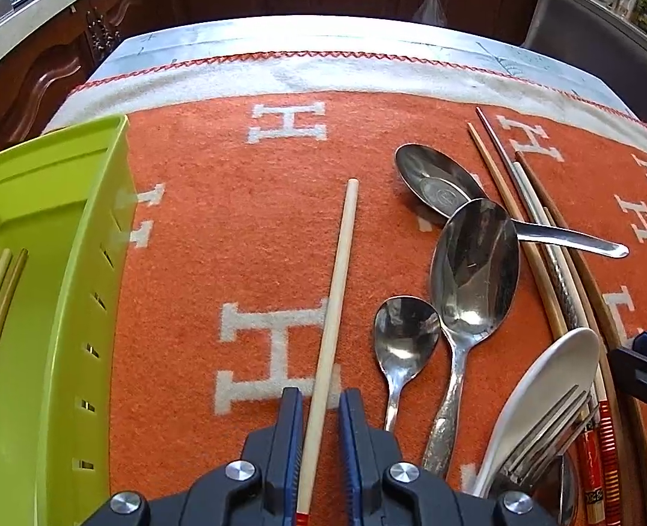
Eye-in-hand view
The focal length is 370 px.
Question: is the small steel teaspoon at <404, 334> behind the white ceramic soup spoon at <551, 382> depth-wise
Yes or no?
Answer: yes

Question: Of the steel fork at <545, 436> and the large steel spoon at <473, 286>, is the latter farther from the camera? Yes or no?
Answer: yes

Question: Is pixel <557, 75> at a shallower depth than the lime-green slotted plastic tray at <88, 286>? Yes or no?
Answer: no

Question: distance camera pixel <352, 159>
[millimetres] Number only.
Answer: 198

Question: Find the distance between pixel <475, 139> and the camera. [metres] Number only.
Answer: 0.217

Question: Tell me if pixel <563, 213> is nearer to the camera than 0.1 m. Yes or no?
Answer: no

